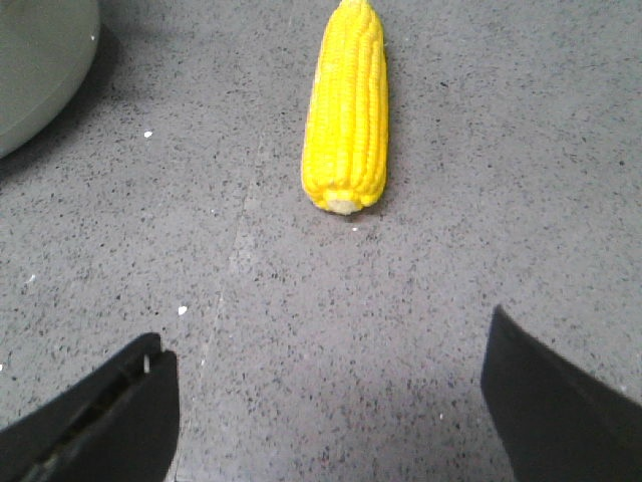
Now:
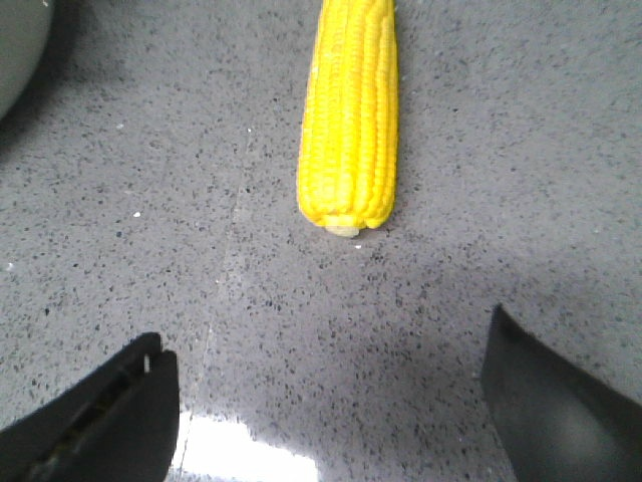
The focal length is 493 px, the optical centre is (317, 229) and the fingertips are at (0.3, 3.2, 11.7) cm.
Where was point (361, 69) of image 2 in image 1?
[356, 76]
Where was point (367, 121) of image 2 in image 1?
[361, 113]
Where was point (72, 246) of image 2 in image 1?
[101, 229]
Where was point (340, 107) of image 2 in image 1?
[338, 103]
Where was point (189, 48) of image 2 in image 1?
[210, 74]
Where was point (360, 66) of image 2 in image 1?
[355, 73]
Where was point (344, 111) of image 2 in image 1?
[342, 106]
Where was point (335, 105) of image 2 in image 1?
[334, 102]
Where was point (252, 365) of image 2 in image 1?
[258, 328]
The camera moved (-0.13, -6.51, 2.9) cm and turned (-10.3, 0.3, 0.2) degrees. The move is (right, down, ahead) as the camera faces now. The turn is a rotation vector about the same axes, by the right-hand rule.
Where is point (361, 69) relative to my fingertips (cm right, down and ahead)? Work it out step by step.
Same point in image 1: (356, 76)
Lens distortion: small
Corrected for the turn = (356, 76) rotated by (10.3, -0.3, -0.2) degrees = (356, -28)
Shift in y = -28 - 69 = -97 px
Pixels from centre = -28 - 229 = -257 px
Depth = (focal length * move down - pixels from centre * move ahead) / shift = (493 * (-6.51) - (-257) * 2.9) / (-97) = (-3209.43 - (-745.3)) / (-97) = -2464.13 / (-97) = 25.4 cm
Right of the camera = (x - centre x) * depth / focal length = (361 - 317) * 25.4 / 493 = 2.3 cm
Down from the camera = (y - centre y) * depth / focal length = (69 - 229) * 25.4 / 493 = -8.2 cm
From the fingertips = (right, down, depth) - fingertips = (2.3, -8.2, 25.4) - (0.3, 3.2, 11.7) = (2.0, -11.4, 13.7) cm
Between the fingers? no
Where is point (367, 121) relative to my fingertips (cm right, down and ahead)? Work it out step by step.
Same point in image 1: (361, 113)
Lens distortion: small
Corrected for the turn = (361, 113) rotated by (10.3, -0.3, -0.2) degrees = (360, 14)
Shift in y = 14 - 121 = -107 px
Pixels from centre = 14 - 229 = -215 px
Depth = (focal length * move down - pixels from centre * move ahead) / shift = (493 * (-6.51) - (-215) * 2.9) / (-107) = (-3209.43 - (-623.5)) / (-107) = -2585.93 / (-107) = 24.2 cm
Right of the camera = (x - centre x) * depth / focal length = (367 - 317) * 24.2 / 493 = 2.5 cm
Down from the camera = (y - centre y) * depth / focal length = (121 - 229) * 24.2 / 493 = -5.3 cm
From the fingertips = (right, down, depth) - fingertips = (2.5, -5.3, 24.2) - (0.3, 3.2, 11.7) = (2.2, -8.5, 12.5) cm
Between the fingers? no
